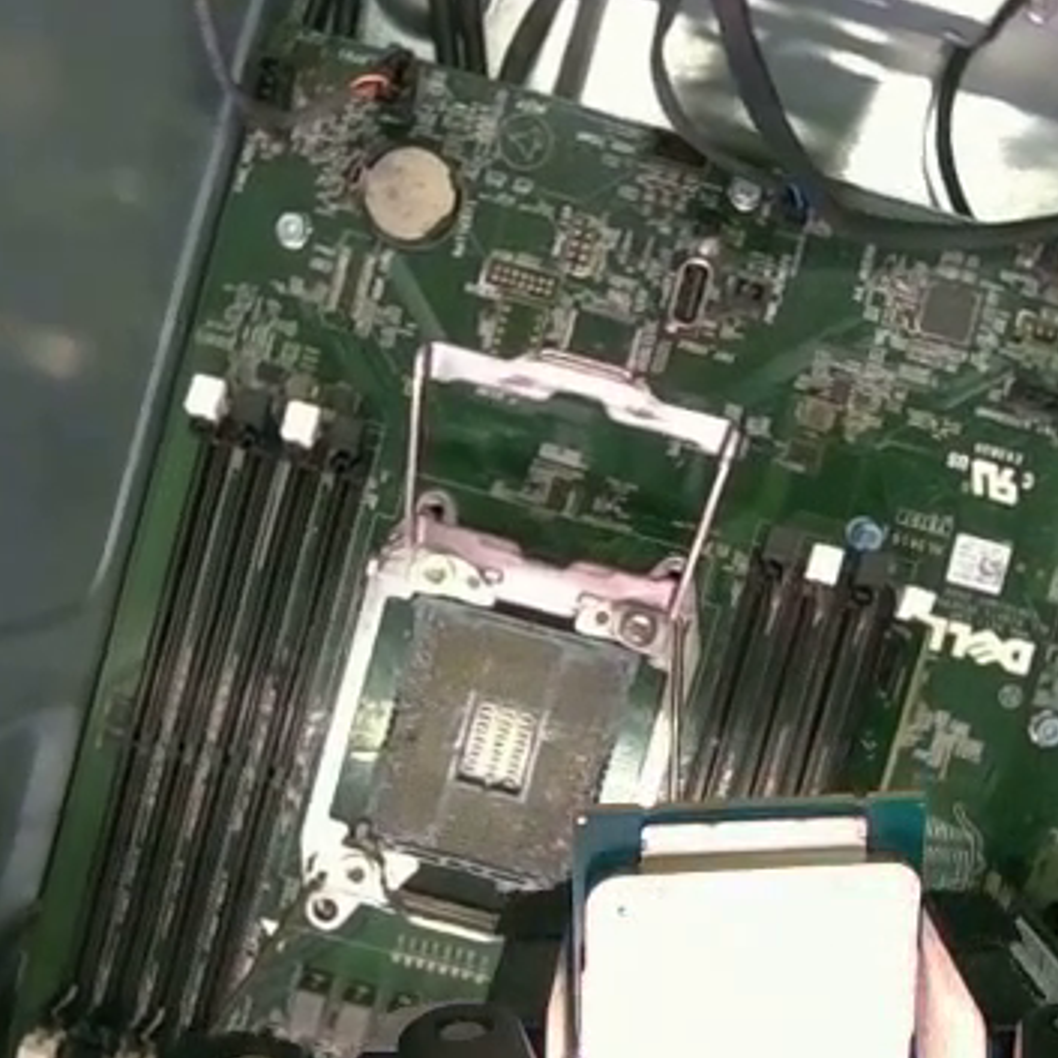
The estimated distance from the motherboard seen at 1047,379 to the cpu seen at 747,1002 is 17.4 cm.
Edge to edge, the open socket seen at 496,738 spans 7.5 cm.
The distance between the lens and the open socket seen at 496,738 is 26.8 cm.
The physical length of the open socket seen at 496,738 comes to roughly 13.3 cm.
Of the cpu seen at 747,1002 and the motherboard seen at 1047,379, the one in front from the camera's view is the cpu.
